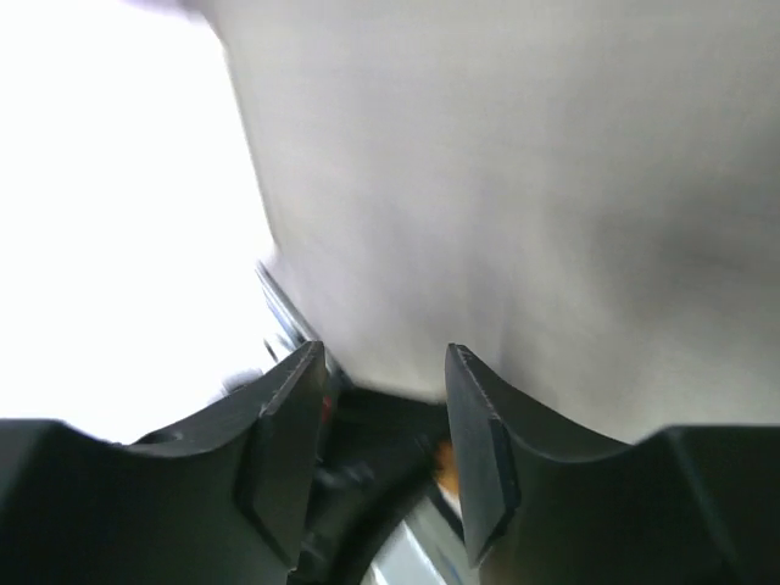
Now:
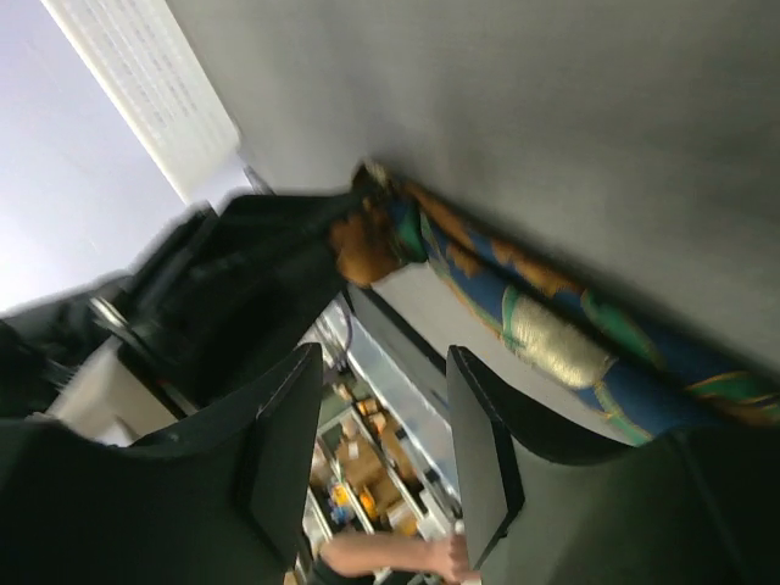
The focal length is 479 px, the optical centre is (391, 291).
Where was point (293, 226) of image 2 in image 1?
[398, 424]
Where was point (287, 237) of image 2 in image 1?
[398, 441]
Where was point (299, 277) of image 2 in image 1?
[396, 476]
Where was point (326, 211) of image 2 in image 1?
[432, 414]
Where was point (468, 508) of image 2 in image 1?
on the gripper
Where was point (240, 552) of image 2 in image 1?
on the gripper
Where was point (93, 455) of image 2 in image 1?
on the gripper
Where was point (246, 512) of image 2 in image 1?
on the gripper
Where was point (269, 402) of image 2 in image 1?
on the gripper
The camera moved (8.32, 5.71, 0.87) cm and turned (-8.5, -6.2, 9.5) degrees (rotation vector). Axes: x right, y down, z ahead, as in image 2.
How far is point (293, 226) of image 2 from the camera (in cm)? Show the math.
Same point in image 1: (398, 424)
Lens distortion: small
With the camera's turn undone = (398, 424) rotated by (8.5, 6.2, -9.5) degrees = (465, 344)
Shift in x = 465 - 293 = 172 px
Pixels from centre = 465 - 391 = 74 px
Depth = (focal length × move right - pixels from centre × move ahead) / shift = (479 × 8.32 - 74 × 0.87) / 172 = (3985.28 - 64.38) / 172 = 3920.9 / 172 = 22.8 cm
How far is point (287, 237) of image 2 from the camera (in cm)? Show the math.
Same point in image 1: (398, 441)
Lens distortion: small
With the camera's turn undone = (398, 441) rotated by (8.5, 6.2, -9.5) degrees = (467, 360)
Shift in x = 467 - 287 = 180 px
Pixels from centre = 467 - 391 = 76 px
Depth = (focal length × move right - pixels from centre × move ahead) / shift = (479 × 8.32 - 76 × 0.87) / 180 = (3985.28 - 66.12) / 180 = 3919.16 / 180 = 21.8 cm
